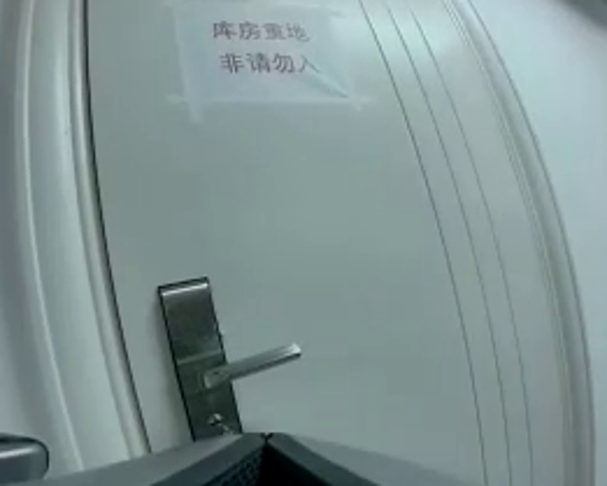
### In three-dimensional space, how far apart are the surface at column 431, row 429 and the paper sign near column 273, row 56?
693 millimetres

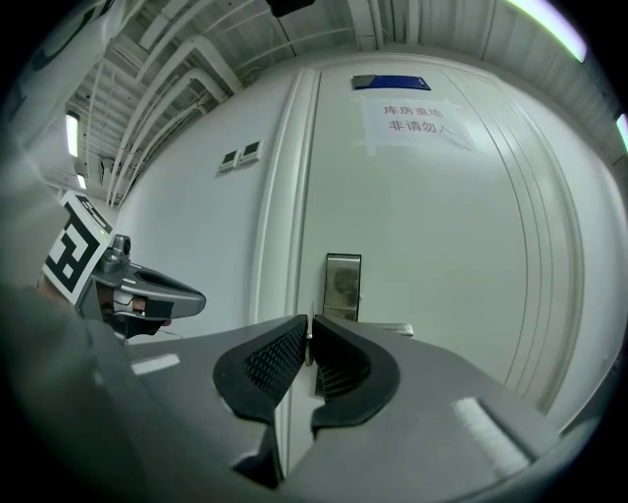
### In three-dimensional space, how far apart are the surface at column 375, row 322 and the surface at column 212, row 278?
451 millimetres

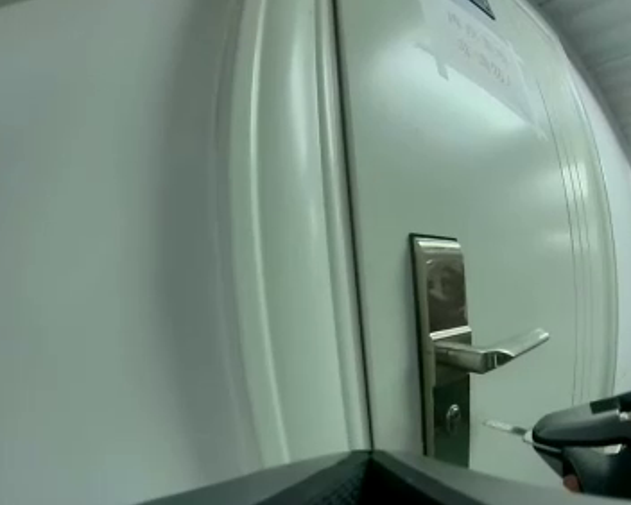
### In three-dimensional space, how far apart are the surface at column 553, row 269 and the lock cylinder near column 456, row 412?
353 millimetres

